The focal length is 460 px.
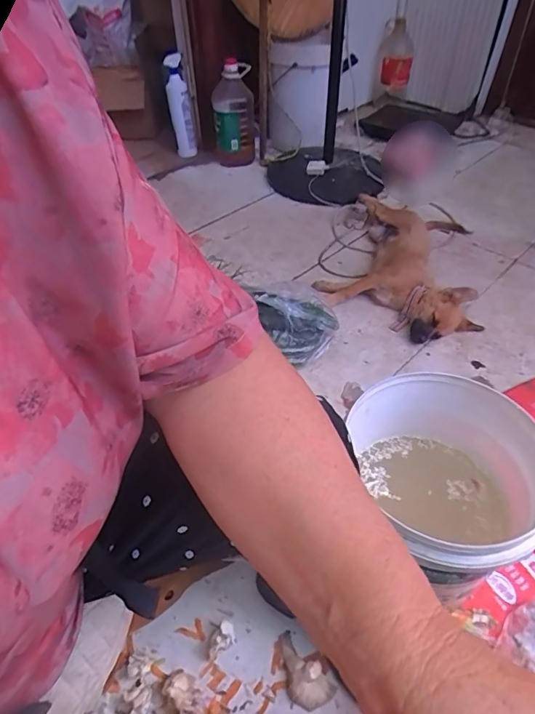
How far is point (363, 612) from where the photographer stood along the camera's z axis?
192mm

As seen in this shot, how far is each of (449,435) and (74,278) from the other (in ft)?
2.110

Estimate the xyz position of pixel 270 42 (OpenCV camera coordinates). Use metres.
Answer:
(0.012, -1.143, 1.690)

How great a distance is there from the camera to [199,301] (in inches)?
10.82

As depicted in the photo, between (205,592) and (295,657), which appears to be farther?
(205,592)

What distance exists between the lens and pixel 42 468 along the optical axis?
0.730 feet

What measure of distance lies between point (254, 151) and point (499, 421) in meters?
1.571

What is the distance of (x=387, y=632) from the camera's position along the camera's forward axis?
184mm

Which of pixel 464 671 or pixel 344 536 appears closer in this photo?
pixel 464 671

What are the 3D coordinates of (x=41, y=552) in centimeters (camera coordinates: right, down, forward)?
(-10.9, 9.4, 22.4)

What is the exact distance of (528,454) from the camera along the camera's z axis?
1.997ft

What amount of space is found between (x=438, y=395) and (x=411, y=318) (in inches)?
19.79

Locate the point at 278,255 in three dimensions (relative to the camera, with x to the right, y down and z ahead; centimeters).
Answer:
(3.6, -32.0, 146.5)

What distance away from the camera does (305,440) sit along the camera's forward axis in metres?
0.250

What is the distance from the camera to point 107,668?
19.22 inches

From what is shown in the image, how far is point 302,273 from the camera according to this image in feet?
4.484

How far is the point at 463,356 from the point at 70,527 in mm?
1019

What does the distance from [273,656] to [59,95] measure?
28.00 inches

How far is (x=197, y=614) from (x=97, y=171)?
681mm

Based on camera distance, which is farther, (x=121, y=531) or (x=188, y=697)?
(x=188, y=697)

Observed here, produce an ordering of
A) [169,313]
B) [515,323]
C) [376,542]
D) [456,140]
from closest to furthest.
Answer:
[376,542] < [169,313] < [515,323] < [456,140]

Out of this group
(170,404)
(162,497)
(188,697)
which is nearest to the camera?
(170,404)

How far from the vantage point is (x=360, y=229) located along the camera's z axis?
59.31 inches
